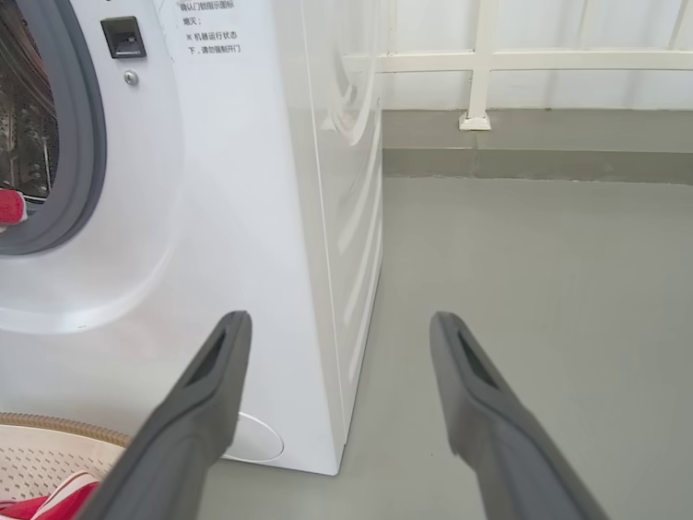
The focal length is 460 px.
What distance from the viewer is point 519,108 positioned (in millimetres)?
1109

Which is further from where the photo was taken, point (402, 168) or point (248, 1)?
point (402, 168)

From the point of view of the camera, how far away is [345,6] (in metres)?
0.34

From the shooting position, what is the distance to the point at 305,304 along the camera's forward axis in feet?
1.04

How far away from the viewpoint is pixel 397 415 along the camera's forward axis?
0.54m

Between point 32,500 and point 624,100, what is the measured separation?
1279 millimetres

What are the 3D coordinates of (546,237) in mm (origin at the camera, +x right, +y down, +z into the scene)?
(349, -40, 813)

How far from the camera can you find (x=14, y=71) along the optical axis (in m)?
0.57

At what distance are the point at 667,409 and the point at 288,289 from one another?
0.48 metres

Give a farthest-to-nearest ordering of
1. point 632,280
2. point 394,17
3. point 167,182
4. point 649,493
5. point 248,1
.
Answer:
1. point 394,17
2. point 632,280
3. point 649,493
4. point 167,182
5. point 248,1

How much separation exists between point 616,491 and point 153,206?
1.649 ft

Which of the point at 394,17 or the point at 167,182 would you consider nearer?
the point at 167,182

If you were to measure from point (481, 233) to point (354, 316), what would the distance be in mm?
423

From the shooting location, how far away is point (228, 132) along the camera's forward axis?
0.803 feet

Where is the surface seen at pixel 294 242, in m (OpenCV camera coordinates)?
(-0.033, -0.011, 0.284)

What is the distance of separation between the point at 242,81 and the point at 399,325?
48.9 cm

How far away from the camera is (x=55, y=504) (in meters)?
0.39

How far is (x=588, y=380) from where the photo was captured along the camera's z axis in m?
0.57

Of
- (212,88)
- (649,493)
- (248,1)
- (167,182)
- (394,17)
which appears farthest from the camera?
(394,17)

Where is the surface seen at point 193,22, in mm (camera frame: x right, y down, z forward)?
(-74, -115, 213)

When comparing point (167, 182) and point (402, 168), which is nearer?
point (167, 182)

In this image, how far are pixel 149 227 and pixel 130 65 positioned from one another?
0.367ft

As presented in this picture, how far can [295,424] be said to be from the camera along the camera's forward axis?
411 mm
